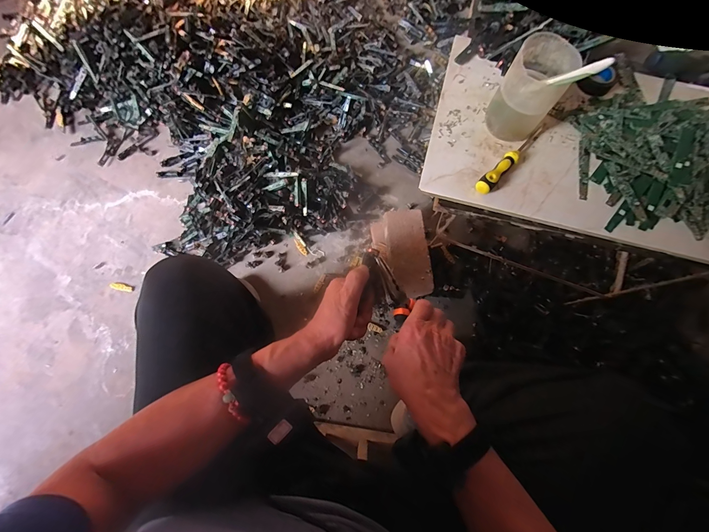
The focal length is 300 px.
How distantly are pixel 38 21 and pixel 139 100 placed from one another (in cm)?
32.9

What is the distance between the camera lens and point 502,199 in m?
0.421

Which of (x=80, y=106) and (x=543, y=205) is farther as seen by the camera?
(x=80, y=106)

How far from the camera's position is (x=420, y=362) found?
12.92 inches

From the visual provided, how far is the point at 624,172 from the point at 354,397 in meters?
0.667

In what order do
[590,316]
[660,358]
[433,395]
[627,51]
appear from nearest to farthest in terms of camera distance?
[433,395]
[627,51]
[660,358]
[590,316]

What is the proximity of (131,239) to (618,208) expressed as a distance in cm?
105.0

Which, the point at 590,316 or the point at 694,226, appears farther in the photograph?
the point at 590,316

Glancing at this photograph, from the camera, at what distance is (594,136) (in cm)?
44.0

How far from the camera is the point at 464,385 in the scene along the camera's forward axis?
1.776 ft

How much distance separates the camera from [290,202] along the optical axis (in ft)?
2.720

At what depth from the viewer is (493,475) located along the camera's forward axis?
274 millimetres

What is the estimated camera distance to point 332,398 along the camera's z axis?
0.741m

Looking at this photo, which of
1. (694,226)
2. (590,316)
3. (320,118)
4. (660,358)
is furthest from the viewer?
(320,118)

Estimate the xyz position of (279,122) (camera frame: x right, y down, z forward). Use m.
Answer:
(-0.226, -0.432, 0.918)

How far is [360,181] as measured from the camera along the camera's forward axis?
878mm

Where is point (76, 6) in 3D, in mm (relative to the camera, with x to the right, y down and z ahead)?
(-710, -662, 778)

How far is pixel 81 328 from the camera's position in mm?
755

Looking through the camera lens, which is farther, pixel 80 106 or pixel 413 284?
pixel 80 106

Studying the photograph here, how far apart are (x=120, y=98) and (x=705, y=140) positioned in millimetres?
1270

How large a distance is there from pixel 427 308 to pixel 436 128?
26.3 cm

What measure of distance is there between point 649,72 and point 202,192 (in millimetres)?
957

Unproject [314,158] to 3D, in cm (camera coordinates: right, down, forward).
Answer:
(-11.8, -31.7, 89.8)
